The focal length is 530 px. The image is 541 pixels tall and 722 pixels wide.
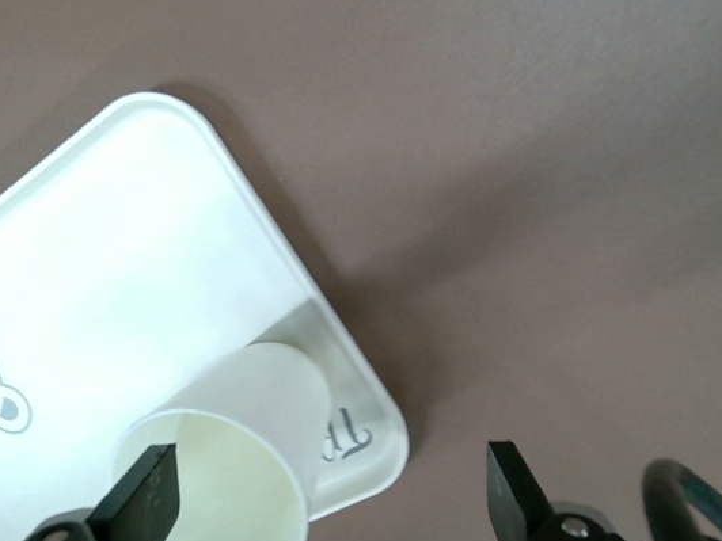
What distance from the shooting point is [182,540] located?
0.637ft

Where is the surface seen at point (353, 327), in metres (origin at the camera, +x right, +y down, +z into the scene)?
(-0.004, 0.027, 0.254)

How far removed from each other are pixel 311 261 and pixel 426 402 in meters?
0.089

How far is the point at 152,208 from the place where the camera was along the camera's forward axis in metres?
0.250

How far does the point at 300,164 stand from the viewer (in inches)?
9.32

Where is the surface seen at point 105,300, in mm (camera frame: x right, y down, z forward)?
(-130, 15, 268)

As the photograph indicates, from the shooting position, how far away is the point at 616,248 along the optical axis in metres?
0.223

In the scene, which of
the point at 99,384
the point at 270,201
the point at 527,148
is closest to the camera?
the point at 527,148

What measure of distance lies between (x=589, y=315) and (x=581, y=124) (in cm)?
8.3

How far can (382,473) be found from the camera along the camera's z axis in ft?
0.866

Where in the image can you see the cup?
(231, 473)

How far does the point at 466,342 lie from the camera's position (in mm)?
246

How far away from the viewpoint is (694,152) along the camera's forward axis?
20.7cm

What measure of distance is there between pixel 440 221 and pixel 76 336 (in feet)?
0.653

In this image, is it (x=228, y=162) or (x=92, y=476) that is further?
(x=92, y=476)

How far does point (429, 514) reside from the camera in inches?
10.86

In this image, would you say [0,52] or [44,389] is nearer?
[0,52]

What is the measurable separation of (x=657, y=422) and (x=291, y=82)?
0.744ft

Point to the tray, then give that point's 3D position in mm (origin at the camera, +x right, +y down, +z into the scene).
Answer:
(107, 258), at (-126, -6, 261)
